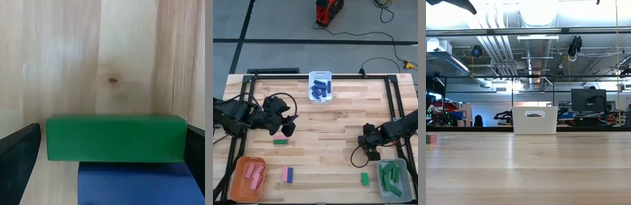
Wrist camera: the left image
How far to the side of the end effector does the dark blue block at pixel column 138, row 183 lie?
Estimate: 13 mm right.

What's the spacing between the jaw tips and the green block at pixel column 115, row 138?
14 mm, roughly.

Camera distance of the dark blue block at pixel column 138, row 183?
It's roughly 99 mm from the lens.

